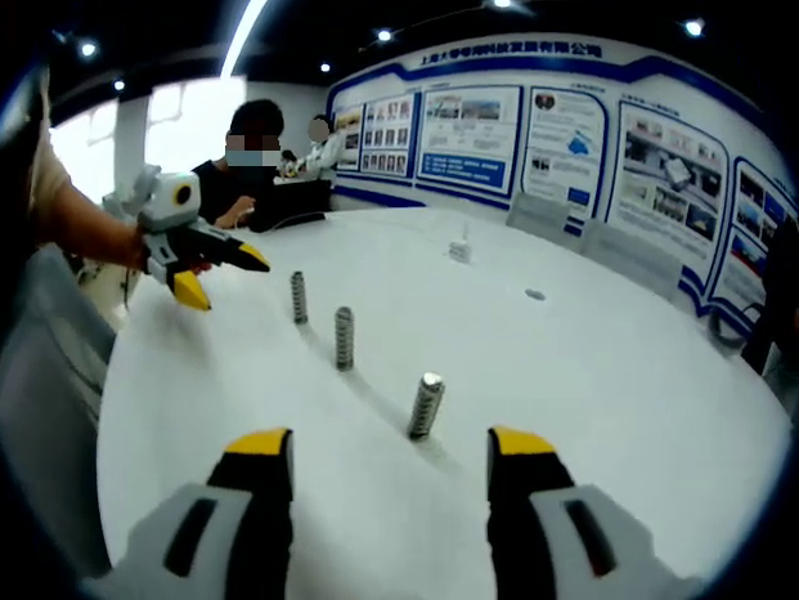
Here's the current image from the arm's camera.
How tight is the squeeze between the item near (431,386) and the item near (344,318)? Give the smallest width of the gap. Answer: 81 millimetres
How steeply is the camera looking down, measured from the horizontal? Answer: 28°
